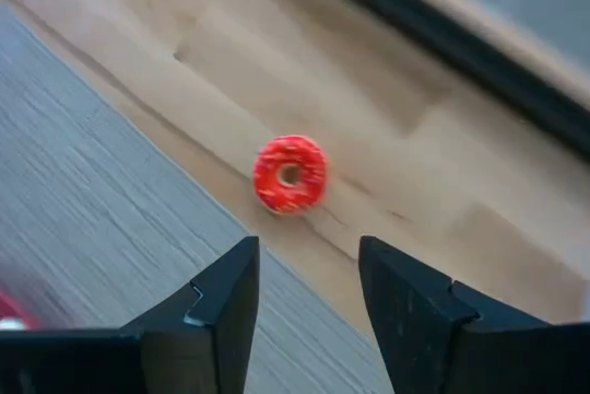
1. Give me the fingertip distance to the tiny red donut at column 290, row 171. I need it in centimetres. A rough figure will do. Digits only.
11
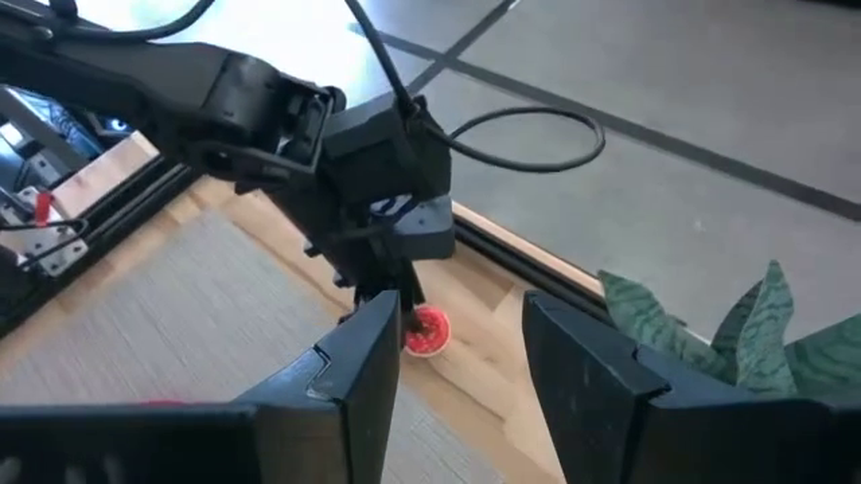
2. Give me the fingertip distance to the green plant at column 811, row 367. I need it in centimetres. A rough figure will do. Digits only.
24
